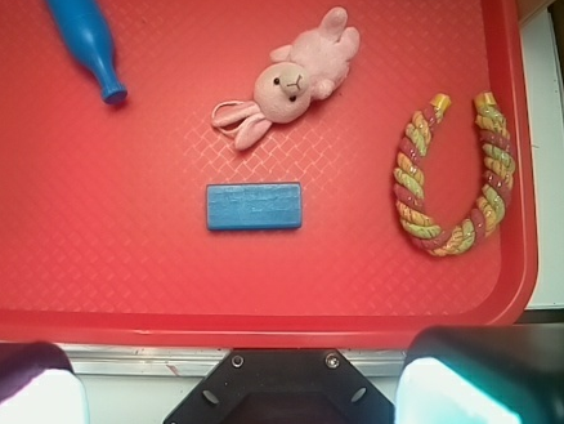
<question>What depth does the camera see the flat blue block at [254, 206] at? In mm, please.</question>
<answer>The flat blue block at [254, 206] has a depth from the camera of 290 mm.</answer>
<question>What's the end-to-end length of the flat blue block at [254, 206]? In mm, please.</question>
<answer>Taking its longest dimension, the flat blue block at [254, 206] measures about 64 mm.</answer>
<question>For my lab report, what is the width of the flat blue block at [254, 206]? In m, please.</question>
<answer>The flat blue block at [254, 206] is roughly 0.031 m across.</answer>
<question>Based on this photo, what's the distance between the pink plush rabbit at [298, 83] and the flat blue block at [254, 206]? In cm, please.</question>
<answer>Between the pink plush rabbit at [298, 83] and the flat blue block at [254, 206], the distance is 8.6 cm.</answer>
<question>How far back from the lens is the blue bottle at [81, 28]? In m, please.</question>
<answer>In camera coordinates, the blue bottle at [81, 28] has a depth of 0.293 m.</answer>
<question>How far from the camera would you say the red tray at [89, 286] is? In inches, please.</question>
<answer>The camera is separated from the red tray at [89, 286] by 11.7 in.</answer>
